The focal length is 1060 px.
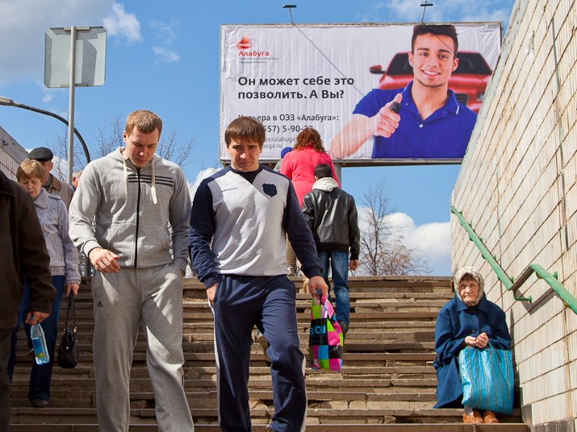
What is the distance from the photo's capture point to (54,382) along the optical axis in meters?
7.92

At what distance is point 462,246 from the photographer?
37.1 ft

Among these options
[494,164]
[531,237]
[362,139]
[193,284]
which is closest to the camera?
[531,237]

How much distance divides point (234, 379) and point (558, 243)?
1.97m

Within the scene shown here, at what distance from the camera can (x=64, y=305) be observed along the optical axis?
9.62m

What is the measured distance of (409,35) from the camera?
19.6 metres

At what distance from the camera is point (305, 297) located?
1012 centimetres

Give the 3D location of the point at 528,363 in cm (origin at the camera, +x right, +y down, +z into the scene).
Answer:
(151, 93, 690)

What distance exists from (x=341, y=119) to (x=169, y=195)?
1398 centimetres

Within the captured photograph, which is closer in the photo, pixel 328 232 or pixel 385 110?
pixel 328 232

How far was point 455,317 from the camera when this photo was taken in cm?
728

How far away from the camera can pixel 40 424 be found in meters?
6.62

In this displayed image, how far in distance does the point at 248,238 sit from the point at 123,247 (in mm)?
625

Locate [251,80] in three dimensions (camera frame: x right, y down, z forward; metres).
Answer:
(-0.68, -2.48, 19.35)

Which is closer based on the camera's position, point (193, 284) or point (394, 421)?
point (394, 421)

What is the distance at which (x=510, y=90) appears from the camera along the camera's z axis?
7.64 meters

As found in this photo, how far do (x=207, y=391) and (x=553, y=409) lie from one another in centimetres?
265

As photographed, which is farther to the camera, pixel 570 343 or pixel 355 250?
pixel 355 250

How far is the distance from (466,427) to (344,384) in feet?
4.65

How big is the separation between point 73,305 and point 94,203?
211 centimetres

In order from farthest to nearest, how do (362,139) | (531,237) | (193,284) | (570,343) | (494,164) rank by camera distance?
(362,139)
(193,284)
(494,164)
(531,237)
(570,343)

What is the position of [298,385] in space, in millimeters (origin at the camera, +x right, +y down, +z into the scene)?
(50, 831, 5260)

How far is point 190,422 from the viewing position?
5249mm
